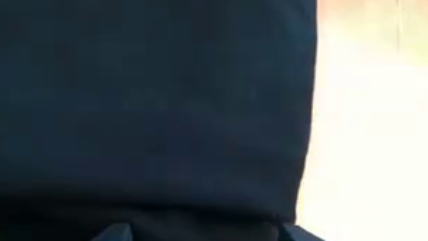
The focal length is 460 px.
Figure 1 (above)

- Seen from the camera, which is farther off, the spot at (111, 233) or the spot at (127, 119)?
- The spot at (127, 119)
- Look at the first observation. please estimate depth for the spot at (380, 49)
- Around 0.225 meters
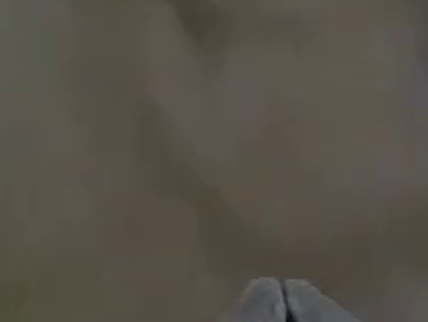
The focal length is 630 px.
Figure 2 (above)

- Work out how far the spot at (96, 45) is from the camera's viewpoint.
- Around 0.167 meters
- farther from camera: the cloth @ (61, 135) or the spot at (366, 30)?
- The spot at (366, 30)
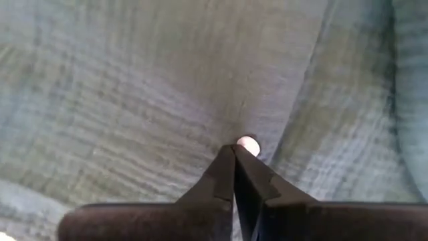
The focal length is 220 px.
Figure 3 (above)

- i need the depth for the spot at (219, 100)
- Around 0.102 meters
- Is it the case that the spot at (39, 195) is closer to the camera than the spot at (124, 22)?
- No
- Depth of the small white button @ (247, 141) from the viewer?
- Around 0.105 meters
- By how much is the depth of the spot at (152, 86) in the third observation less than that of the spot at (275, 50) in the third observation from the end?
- 0.058 meters
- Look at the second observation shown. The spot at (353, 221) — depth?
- Around 0.169 meters
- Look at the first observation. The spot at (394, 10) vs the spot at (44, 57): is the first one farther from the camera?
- Yes
